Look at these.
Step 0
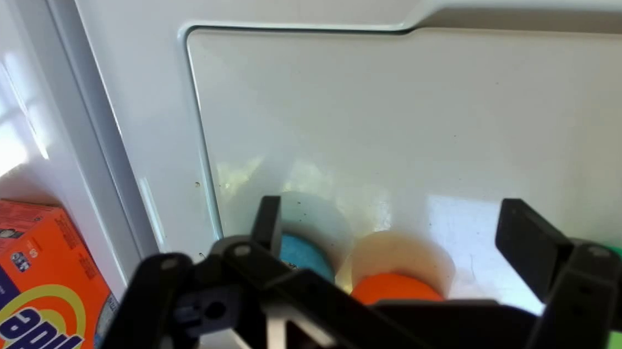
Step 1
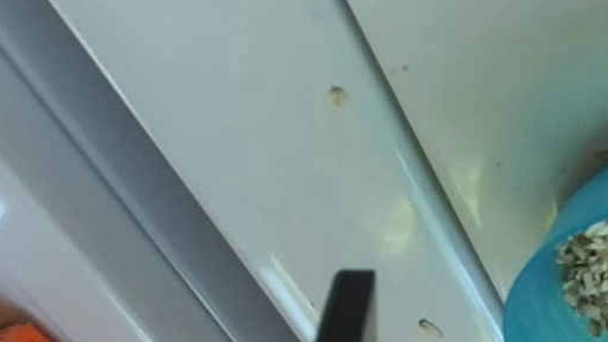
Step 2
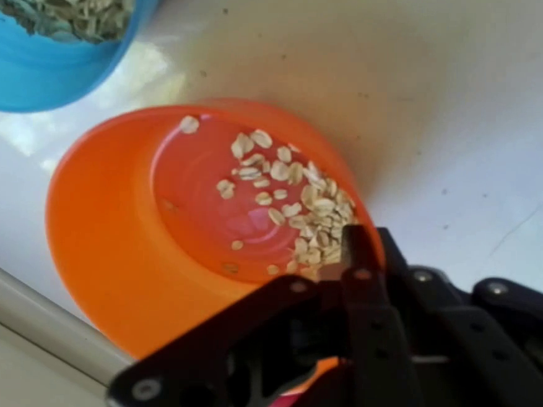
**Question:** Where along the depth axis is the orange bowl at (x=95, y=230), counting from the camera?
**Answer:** Estimated at 6.9 in.

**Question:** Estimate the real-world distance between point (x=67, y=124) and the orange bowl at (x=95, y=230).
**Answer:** 2.2 in or so.

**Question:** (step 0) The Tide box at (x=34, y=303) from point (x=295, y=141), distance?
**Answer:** About 14.1 in apart.

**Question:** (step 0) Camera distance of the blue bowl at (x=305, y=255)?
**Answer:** The blue bowl at (x=305, y=255) sits about 14.9 in away.

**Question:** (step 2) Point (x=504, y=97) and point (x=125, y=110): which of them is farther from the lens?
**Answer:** Point (x=125, y=110), I'd say.

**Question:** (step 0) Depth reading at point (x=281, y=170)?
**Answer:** 14.4 in.

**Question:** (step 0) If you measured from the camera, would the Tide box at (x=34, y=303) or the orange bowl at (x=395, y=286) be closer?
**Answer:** Going with the orange bowl.

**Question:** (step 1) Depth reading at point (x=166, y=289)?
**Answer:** 15.2 in or so.

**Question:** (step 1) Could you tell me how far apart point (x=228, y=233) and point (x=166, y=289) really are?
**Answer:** It's about 3.0 in.

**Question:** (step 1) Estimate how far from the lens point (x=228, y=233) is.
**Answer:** 12.8 in or so.

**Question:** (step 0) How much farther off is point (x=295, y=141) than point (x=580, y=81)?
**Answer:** Looks like 3.2 in.

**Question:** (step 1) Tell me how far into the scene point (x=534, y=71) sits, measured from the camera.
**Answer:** 9.6 in or so.

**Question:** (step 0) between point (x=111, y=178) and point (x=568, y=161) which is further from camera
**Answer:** Farther: point (x=111, y=178)

